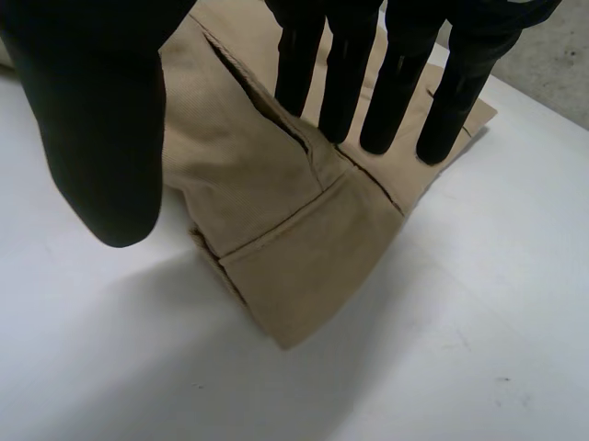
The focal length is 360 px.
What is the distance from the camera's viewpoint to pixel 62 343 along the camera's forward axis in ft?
0.445

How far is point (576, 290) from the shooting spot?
224 millimetres

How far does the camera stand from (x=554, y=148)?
1.377 feet

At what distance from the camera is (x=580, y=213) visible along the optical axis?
0.306m

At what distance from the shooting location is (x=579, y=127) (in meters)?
0.556

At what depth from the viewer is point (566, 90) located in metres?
0.561

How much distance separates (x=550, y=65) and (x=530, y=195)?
40.7 centimetres

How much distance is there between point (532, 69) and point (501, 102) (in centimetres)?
16.0

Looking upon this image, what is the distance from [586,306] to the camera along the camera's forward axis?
0.710ft

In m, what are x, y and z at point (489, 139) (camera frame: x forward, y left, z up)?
(0.362, -0.199, 0.079)

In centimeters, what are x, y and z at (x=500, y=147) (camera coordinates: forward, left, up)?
(35.5, -20.6, 6.9)

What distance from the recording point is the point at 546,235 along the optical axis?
258mm

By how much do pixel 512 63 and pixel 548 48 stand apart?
52 mm

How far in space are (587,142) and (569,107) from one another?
103 mm

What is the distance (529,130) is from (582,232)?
0.209 m

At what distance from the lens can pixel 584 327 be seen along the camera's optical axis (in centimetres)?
20.2

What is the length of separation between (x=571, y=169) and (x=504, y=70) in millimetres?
309

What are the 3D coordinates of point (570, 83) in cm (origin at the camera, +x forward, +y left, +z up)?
(55.6, -43.2, 20.9)
